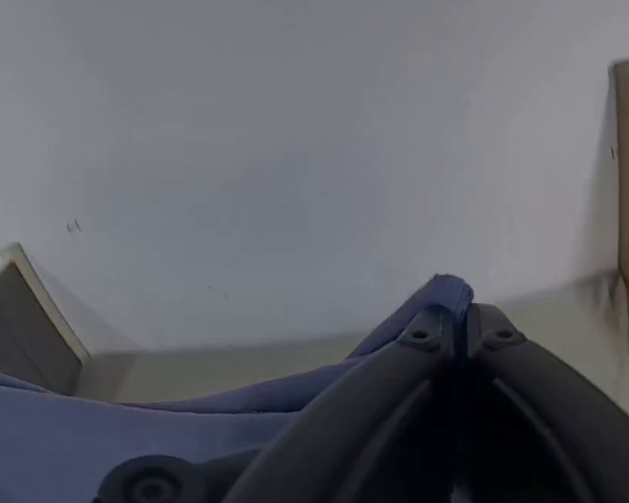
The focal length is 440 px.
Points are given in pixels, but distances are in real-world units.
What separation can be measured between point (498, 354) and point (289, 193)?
80.6 centimetres

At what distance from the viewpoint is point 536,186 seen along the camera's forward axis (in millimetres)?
785

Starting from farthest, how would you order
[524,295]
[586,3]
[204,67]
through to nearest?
[524,295] > [204,67] > [586,3]

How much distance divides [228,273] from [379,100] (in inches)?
20.53

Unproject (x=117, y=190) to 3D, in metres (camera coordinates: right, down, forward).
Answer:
(-0.447, -0.107, 0.949)

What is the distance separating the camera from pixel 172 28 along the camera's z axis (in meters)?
0.726

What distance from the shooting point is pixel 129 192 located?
94.4 centimetres

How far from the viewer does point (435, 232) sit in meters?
0.877

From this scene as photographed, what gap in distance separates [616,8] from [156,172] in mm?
959

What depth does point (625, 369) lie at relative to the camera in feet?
2.206

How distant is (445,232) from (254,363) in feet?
1.804

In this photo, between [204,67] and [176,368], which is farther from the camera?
[176,368]

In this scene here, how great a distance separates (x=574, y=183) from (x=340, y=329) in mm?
626

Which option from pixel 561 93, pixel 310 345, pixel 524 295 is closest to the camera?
pixel 561 93

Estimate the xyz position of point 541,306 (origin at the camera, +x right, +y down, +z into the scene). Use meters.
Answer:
(0.482, 0.142, 0.885)

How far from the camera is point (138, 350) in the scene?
4.074 feet

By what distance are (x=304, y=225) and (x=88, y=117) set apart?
516mm

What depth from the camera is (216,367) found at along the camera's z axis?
3.596ft

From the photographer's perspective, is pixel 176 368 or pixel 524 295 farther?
pixel 176 368

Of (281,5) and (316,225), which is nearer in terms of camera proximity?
(281,5)

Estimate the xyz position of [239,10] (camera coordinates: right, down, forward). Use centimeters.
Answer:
(-15.2, -39.8, 68.9)

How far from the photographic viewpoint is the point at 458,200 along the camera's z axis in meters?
0.829

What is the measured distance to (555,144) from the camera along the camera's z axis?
0.728 meters
